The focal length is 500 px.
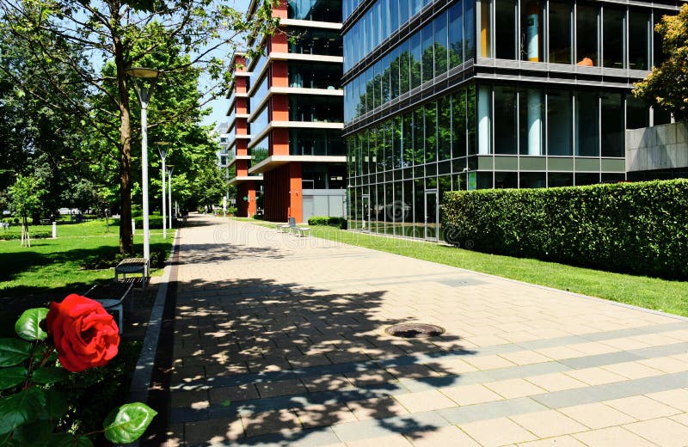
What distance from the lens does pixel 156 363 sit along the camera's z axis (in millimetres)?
5715

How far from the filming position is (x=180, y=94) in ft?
125

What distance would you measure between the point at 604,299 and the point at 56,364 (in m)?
9.15

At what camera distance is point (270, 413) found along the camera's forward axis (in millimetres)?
4289

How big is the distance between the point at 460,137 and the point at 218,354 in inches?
646

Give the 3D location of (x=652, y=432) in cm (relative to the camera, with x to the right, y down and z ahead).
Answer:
(235, 160, 379)

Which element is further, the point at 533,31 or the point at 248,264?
the point at 533,31

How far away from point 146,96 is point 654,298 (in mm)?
13169

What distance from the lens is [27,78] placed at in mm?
15648

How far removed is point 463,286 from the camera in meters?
10.6

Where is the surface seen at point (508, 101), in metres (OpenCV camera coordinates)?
(6.46, -4.80, 19.48)

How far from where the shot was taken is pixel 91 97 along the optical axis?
52.2ft

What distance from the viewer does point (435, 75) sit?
2212 centimetres

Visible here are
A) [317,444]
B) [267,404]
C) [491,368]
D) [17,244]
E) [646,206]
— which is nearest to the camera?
[317,444]

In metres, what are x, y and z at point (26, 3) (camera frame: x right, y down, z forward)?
(-7.68, -5.33, 12.02)

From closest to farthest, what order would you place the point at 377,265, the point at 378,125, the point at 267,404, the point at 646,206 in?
the point at 267,404 → the point at 646,206 → the point at 377,265 → the point at 378,125

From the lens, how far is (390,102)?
26.8 m

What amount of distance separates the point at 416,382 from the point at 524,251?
462 inches

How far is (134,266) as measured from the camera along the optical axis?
10211 millimetres

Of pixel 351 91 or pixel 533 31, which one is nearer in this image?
pixel 533 31

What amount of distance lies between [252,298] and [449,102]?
14.7 metres

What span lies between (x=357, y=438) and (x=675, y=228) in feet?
32.4
